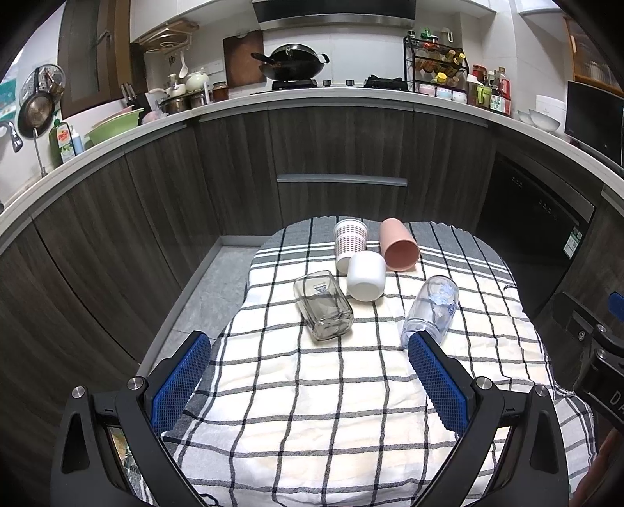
To get to the cloth at 289,419 in this view, which way must the pink cup at 399,249 slide, left or right? Return JSON.
Answer:
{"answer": "left"}
The cloth at 289,419 is where the white cup at 367,266 needs to go. Does it have to move closer to the camera or farther from the camera? Return JSON.
Answer:
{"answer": "closer"}
Direction in the image for moving the cloth at 289,419 to the pink cup at 399,249? Answer up or down. Return JSON.
Answer:
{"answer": "up"}
Hey, quick question: would the white cup at 367,266 be narrow enough for the gripper if the fingers open to 5cm? Return JSON.
Answer:
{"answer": false}
In the camera's frame, what displacement brings the white cup at 367,266 to where the pink cup at 399,249 is? Give left/right, up/down and forward/back. Use cm. Roughly is fine. Positive means left and down and forward. Return JSON.
Answer:
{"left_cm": -9, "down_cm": -4, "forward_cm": 8}
